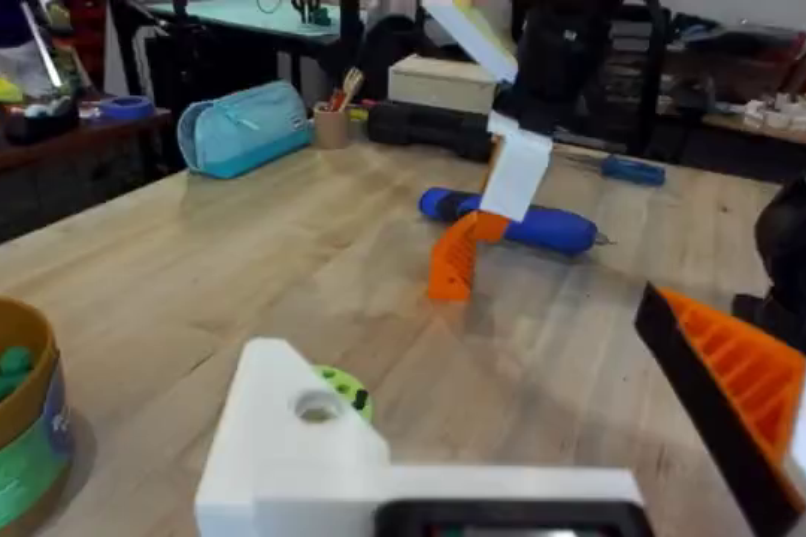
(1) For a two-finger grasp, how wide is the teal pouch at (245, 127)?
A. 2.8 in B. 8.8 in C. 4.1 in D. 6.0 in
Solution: C. 4.1 in
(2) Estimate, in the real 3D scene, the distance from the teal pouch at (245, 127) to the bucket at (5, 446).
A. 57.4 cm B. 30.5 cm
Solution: A. 57.4 cm
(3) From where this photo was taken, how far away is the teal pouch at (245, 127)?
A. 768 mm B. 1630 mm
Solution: A. 768 mm
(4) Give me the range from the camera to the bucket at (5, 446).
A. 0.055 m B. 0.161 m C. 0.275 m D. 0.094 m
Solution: C. 0.275 m
